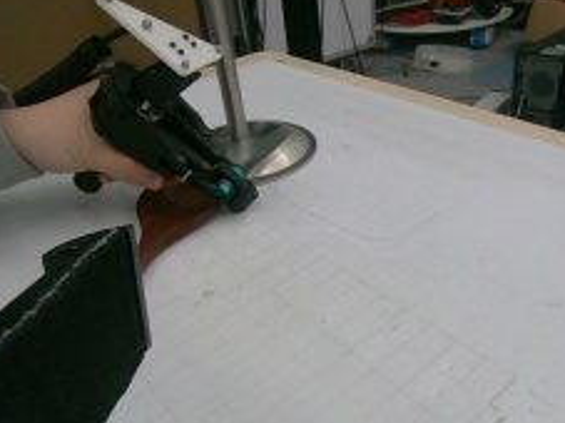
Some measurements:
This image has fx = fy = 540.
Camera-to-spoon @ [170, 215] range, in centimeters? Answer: 45.5 cm
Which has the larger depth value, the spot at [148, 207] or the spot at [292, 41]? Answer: the spot at [292, 41]
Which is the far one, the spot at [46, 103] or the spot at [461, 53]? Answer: the spot at [461, 53]
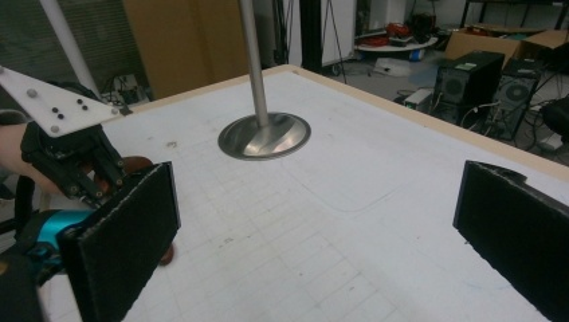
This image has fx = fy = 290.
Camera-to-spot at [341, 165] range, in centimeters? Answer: 38.3 cm
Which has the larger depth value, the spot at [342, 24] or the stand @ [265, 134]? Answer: the spot at [342, 24]
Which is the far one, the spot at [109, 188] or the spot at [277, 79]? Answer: the spot at [277, 79]
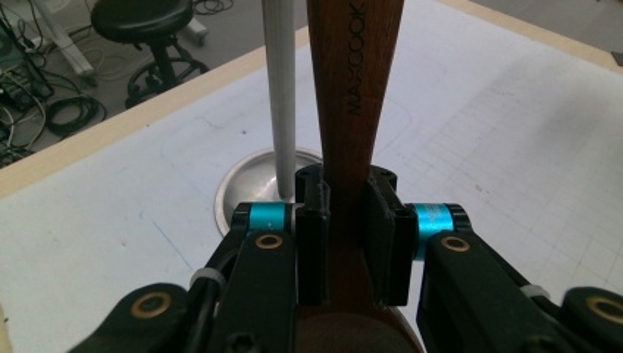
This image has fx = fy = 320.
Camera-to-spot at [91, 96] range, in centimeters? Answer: 141.5 cm
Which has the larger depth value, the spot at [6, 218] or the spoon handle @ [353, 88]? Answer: the spot at [6, 218]
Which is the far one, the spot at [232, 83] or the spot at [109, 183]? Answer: the spot at [232, 83]
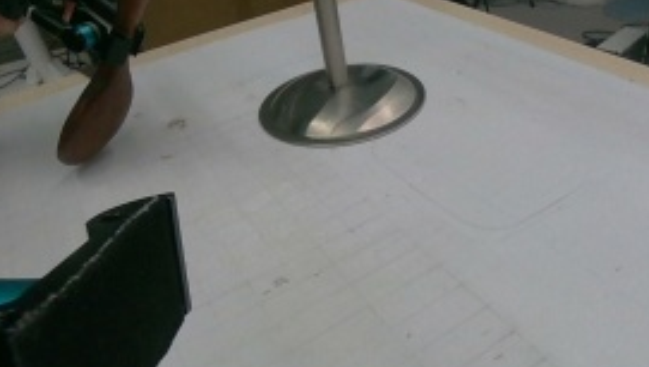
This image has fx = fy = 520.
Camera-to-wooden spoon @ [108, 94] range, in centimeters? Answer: 40.3 cm
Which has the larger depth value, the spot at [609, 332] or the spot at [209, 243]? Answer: the spot at [209, 243]
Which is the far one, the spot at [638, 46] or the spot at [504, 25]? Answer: the spot at [638, 46]
